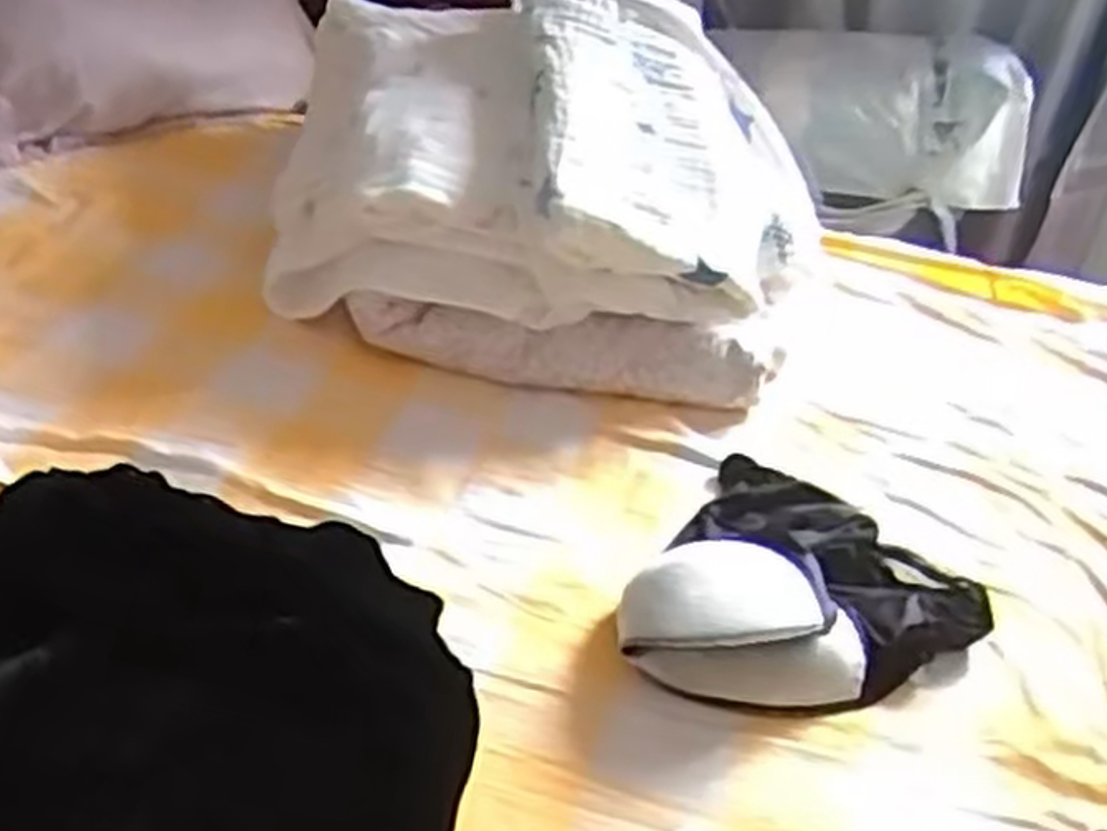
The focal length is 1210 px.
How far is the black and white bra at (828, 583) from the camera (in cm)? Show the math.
Opposite edges: (719, 463), (991, 631)
Actual size ≈ 21.0 cm
Size in pixels = sqrt((991 - 719)^2 + (631 - 463)^2) = 320 px
Distance = focal length * actual size / size in pixels = 1210 * 21.0 / 320 = 79.4 cm
